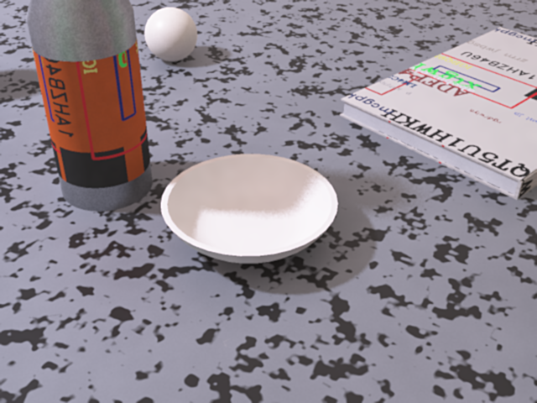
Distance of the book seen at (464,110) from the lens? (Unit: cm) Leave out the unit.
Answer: 43.6
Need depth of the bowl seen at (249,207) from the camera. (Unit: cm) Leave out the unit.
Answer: 36.2
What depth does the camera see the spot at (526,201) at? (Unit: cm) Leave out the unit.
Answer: 37.5
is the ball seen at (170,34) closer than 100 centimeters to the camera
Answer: yes
